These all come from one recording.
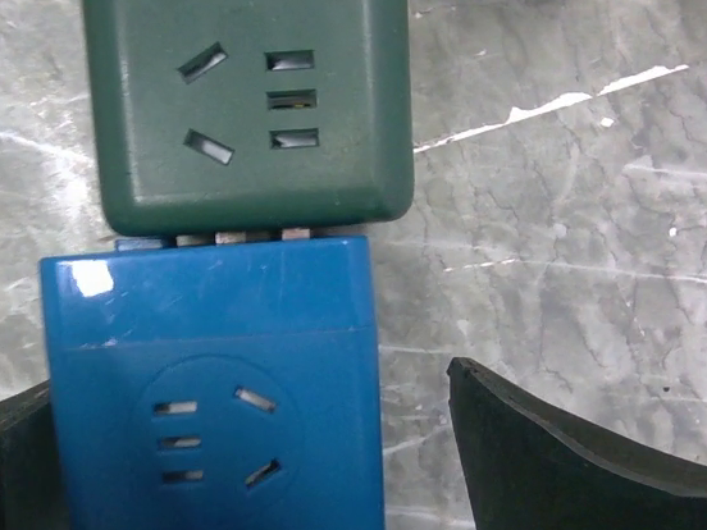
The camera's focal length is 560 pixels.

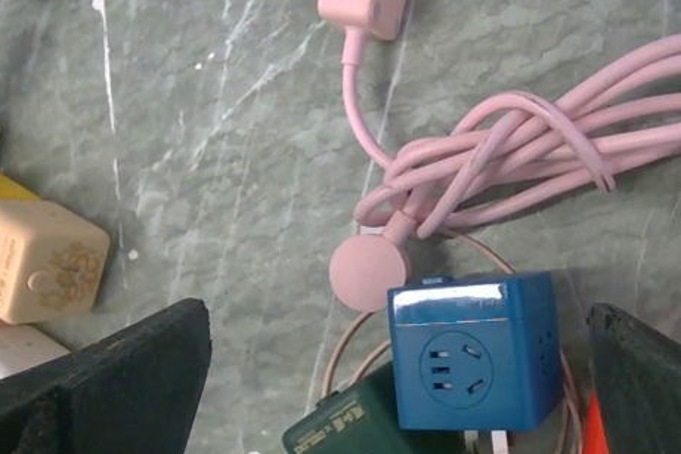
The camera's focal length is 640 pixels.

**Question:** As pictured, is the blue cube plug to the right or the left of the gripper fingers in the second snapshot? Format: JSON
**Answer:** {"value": "right"}

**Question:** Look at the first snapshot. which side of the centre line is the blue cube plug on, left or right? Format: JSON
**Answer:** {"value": "left"}

